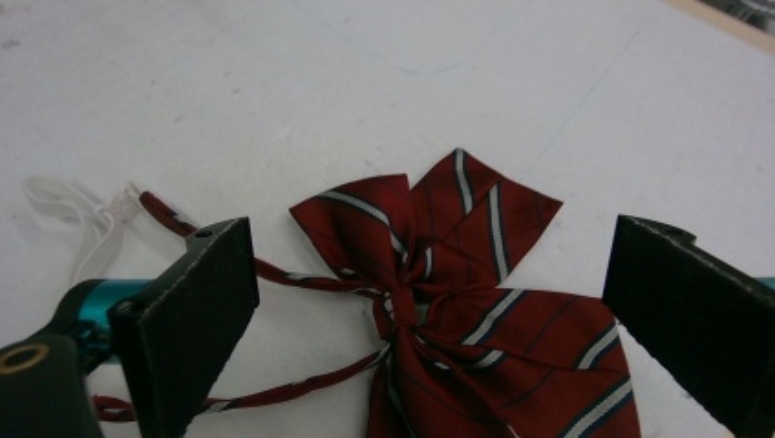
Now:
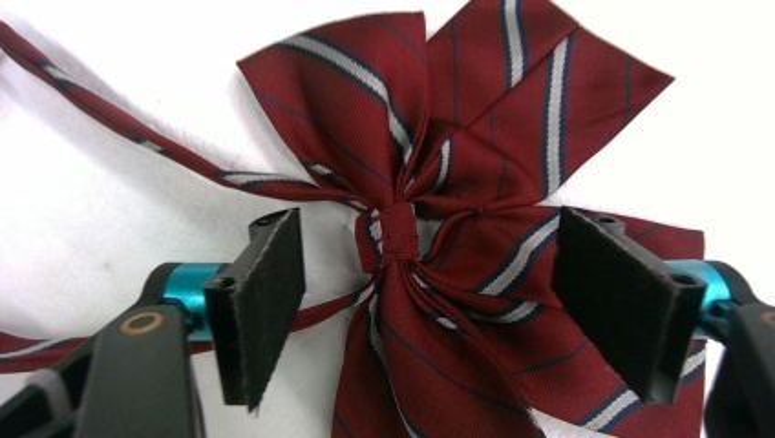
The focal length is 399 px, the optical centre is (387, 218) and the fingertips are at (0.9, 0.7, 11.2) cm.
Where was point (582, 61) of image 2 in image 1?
[507, 196]
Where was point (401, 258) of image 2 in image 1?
[406, 323]
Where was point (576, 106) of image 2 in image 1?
[509, 223]
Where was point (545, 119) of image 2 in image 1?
[491, 233]
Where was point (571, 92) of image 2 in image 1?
[504, 215]
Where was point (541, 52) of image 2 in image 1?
[482, 192]
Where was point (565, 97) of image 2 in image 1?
[501, 218]
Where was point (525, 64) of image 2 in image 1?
[473, 200]
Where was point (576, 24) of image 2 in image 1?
[501, 176]
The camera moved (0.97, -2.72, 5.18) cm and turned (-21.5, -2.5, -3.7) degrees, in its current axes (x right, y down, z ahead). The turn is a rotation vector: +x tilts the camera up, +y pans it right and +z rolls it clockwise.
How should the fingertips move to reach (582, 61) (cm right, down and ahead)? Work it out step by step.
In image 1: (507, 196)
Lens distortion: small
With the camera's turn undone = (507, 196) rotated by (21.5, 2.5, 3.7) degrees = (545, 43)
Parallax in x = 545 − 582 = -37 px
Pixels from centre = 545 − 387 = 158 px
Depth = (focal length × move right − pixels from centre × move ahead) ÷ parallax = (399 × 0.97 − 158 × 5.18) ÷ (-37) = (387.03 − 818.44) ÷ (-37) = -431.41 ÷ (-37) = 11.7 cm
Right of the camera = (x − centre x) × depth ÷ focal length = (582 − 387) × 11.7 ÷ 399 = 5.7 cm
Down from the camera = (y − centre y) × depth ÷ focal length = (61 − 218) × 11.7 ÷ 399 = -4.6 cm
Offset = (right, down, depth) − fingertips = (5.7, -4.6, 11.7) − (0.9, 0.7, 11.2) = (4.8, -5.3, 0.5) cm
Is that point where the fingertips would close? no
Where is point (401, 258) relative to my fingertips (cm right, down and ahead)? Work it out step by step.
In image 1: (406, 323)
Lens distortion: small
With the camera's turn undone = (406, 323) rotated by (21.5, 2.5, 3.7) degrees = (421, 172)
Parallax in y = 172 − 258 = -86 px
Pixels from centre = 172 − 218 = -46 px
Depth = (focal length × move down − pixels from centre × move ahead) ÷ parallax = (399 × (-2.72) − (-46) × 5.18) ÷ (-86) = (-1085.28 − (-238.28)) ÷ (-86) = -847 ÷ (-86) = 9.8 cm
Right of the camera = (x − centre x) × depth ÷ focal length = (401 − 387) × 9.8 ÷ 399 = 0.3 cm
Down from the camera = (y − centre y) × depth ÷ focal length = (258 − 218) × 9.8 ÷ 399 = 1.0 cm
Offset = (right, down, depth) − fingertips = (0.3, 1.0, 9.8) − (0.9, 0.7, 11.2) = (-0.6, 0.3, -1.4) cm
Is that point where the fingertips would close? yes
